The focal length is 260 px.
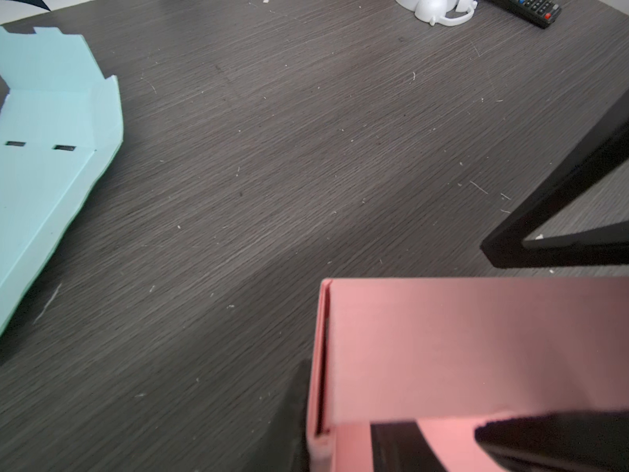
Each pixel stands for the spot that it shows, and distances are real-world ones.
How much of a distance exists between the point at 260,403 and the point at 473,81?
1.090 feet

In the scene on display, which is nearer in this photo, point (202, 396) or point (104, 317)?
point (202, 396)

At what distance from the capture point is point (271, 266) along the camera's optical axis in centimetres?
18.6

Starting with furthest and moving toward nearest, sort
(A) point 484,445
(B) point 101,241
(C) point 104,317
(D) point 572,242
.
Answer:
1. (B) point 101,241
2. (C) point 104,317
3. (D) point 572,242
4. (A) point 484,445

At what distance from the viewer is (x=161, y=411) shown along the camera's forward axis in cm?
15.5

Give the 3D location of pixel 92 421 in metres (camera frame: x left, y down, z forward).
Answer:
(0.116, 0.092, 0.154)

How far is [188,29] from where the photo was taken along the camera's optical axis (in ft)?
1.011

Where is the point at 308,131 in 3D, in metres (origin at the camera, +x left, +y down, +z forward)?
(0.005, -0.089, 0.237)

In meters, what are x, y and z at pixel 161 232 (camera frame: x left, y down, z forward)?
(0.108, -0.003, 0.200)

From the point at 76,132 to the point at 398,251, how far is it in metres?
0.270

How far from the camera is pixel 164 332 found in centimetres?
17.2

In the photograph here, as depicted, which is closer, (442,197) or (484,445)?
(484,445)

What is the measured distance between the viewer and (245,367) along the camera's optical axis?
161 mm

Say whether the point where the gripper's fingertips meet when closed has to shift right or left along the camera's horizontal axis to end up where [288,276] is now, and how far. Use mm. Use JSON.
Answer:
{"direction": "left", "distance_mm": 26}

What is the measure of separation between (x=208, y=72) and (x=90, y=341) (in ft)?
0.783

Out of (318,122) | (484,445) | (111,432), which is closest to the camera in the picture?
(484,445)

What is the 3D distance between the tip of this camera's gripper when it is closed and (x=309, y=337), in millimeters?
72

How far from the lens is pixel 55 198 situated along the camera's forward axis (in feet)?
0.664

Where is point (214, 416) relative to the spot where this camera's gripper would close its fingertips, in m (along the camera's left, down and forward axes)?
(0.063, 0.044, 0.056)

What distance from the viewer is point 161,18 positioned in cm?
31.7

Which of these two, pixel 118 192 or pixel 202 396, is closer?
pixel 202 396

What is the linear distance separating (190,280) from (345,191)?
12.6cm

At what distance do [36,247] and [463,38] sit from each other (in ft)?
1.426

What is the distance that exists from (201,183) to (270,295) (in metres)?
0.104

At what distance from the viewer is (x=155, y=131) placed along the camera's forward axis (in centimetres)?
24.1

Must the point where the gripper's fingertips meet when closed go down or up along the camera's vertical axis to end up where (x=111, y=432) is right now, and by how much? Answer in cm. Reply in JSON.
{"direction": "down", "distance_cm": 4.9}

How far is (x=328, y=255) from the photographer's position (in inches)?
7.38
